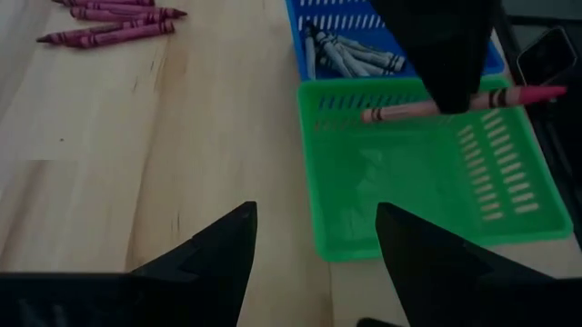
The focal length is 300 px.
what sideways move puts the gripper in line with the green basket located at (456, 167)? 12.2 centimeters to the right
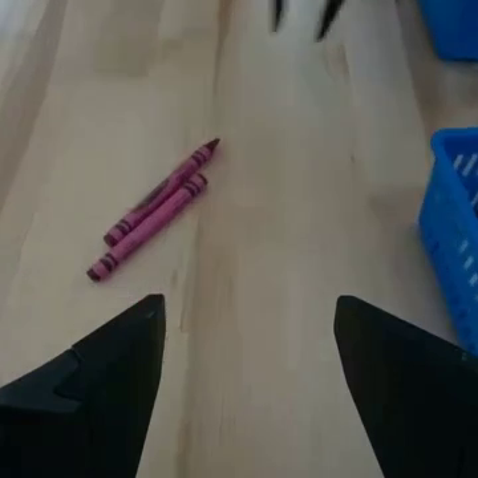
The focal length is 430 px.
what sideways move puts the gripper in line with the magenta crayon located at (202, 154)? 1.8 centimeters to the left
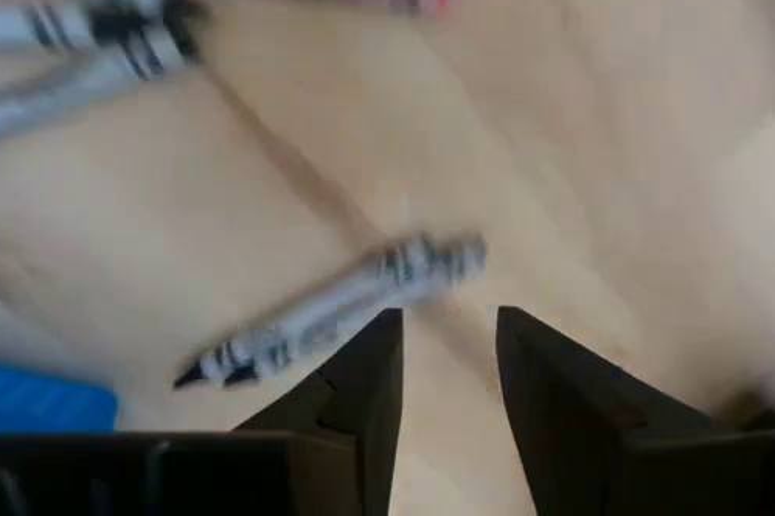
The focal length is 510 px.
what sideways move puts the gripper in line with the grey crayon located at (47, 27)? 9.6 centimeters to the left
